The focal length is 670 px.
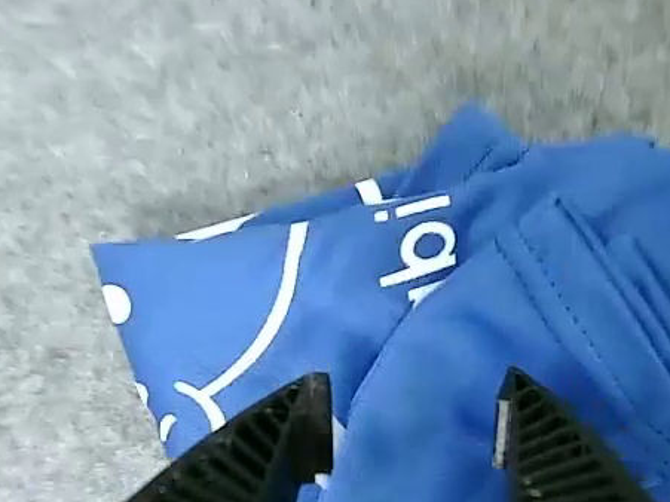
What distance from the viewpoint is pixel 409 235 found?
0.558 ft

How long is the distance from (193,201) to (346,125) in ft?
0.149

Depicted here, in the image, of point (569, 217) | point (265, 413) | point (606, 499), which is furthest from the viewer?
point (569, 217)

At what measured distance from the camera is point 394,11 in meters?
0.173

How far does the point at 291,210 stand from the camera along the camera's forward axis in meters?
0.178

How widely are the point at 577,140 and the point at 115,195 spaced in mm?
122

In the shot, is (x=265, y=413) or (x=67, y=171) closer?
(x=265, y=413)

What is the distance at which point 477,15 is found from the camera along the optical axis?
6.79 inches

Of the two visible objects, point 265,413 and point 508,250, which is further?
point 508,250

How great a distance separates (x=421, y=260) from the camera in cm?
17.1

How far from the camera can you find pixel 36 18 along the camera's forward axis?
179 mm

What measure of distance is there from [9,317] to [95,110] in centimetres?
6.2

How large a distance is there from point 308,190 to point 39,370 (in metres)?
0.092

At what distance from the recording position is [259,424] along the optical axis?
0.383 feet

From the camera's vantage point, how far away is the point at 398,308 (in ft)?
0.560

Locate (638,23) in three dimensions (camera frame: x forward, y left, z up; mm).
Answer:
(171, -76, 57)

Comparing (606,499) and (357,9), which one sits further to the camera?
(357,9)

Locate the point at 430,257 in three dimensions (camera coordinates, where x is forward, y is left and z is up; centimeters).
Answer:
(17.0, -2.4, -0.2)

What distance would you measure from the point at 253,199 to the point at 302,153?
0.018 m

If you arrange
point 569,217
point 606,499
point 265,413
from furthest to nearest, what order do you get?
1. point 569,217
2. point 265,413
3. point 606,499

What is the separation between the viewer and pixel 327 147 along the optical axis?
0.178m

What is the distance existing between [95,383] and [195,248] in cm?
5.4

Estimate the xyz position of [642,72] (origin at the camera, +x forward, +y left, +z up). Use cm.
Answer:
(17.2, -7.8, 4.5)
